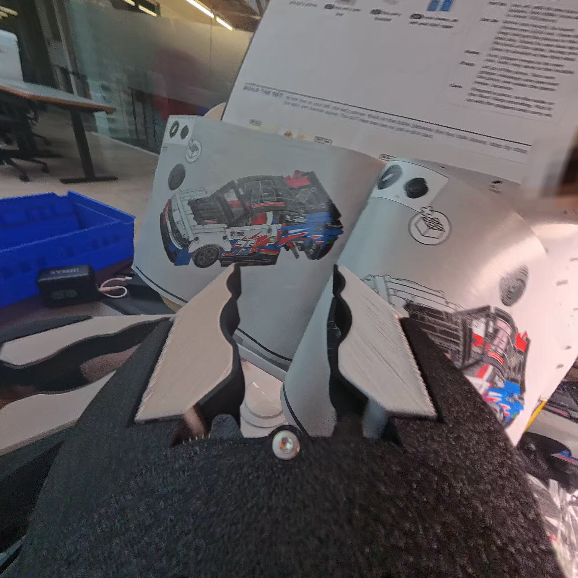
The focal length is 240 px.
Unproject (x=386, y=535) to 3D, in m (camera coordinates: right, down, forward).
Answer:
(0.016, 0.041, 0.040)

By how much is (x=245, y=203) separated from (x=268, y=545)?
0.234 metres

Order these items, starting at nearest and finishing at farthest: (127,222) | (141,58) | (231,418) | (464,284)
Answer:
(231,418) → (464,284) → (127,222) → (141,58)

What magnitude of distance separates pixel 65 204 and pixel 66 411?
2.325ft

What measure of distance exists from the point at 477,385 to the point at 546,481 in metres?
0.364

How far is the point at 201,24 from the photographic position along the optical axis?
10.755 ft

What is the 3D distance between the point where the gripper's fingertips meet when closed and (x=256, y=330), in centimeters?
10.0

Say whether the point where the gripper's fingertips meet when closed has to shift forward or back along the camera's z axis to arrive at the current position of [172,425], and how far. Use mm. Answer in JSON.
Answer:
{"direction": "back", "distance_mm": 94}

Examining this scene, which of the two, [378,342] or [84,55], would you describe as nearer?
[378,342]

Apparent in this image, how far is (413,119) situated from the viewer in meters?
0.197

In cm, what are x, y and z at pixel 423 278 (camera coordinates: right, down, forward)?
(8.7, -0.7, 15.6)

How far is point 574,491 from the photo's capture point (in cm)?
30.4

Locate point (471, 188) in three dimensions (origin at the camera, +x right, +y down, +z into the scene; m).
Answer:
(0.121, -0.067, 0.161)

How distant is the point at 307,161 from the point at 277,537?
0.746ft

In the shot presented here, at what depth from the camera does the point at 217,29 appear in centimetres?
323.6

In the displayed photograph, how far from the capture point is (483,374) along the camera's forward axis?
0.156 meters

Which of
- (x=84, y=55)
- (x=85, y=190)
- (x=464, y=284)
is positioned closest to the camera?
(x=464, y=284)

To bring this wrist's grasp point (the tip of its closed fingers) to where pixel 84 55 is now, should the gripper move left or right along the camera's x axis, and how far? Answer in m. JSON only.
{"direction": "left", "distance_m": 3.456}

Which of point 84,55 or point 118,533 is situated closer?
point 118,533

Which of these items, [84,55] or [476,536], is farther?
[84,55]

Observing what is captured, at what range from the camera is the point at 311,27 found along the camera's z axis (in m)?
0.226

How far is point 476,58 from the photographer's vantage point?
0.188 meters

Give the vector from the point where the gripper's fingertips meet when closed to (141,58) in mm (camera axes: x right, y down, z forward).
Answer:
(-2305, -3588, 3633)

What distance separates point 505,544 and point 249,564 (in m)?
0.043

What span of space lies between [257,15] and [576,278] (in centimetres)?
446.7

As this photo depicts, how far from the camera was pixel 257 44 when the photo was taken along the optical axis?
0.239 metres

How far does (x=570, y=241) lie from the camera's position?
0.553ft
